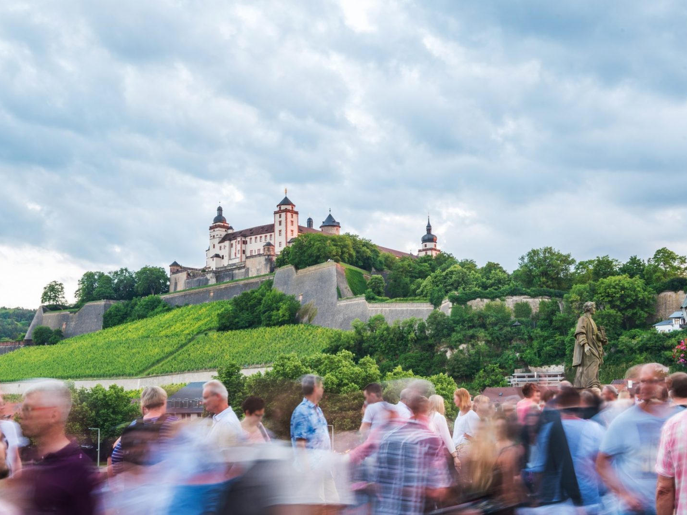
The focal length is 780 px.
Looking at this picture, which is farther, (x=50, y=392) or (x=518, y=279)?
(x=518, y=279)

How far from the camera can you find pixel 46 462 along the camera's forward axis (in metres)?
3.34

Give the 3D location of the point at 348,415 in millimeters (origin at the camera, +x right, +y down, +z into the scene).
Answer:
(151, 5091, 25159)

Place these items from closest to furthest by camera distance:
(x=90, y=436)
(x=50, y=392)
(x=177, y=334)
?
(x=50, y=392), (x=90, y=436), (x=177, y=334)

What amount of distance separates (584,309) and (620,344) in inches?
1261

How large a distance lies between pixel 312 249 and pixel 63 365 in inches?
845

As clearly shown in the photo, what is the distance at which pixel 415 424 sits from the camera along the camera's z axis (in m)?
4.20

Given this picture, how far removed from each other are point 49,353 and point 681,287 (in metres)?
49.0

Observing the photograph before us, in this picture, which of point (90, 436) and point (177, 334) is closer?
point (90, 436)

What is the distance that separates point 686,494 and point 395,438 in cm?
141

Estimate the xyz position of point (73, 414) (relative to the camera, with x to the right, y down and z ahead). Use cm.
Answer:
(-1056, 614, 3017)

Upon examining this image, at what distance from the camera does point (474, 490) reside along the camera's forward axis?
4323 millimetres

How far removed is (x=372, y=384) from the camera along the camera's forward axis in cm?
643

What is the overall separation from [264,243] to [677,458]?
7580 centimetres

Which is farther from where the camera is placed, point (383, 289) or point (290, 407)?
point (383, 289)

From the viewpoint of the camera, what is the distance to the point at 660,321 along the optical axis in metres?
44.5

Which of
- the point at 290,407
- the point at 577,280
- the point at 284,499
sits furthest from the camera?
the point at 577,280

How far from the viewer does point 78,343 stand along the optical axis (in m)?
66.8

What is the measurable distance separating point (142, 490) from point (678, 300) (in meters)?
45.8

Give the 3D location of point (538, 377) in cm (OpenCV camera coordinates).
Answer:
(933, 576, 3779)

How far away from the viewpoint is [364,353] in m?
45.8

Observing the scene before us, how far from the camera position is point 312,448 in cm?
581

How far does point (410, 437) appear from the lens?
4123 millimetres
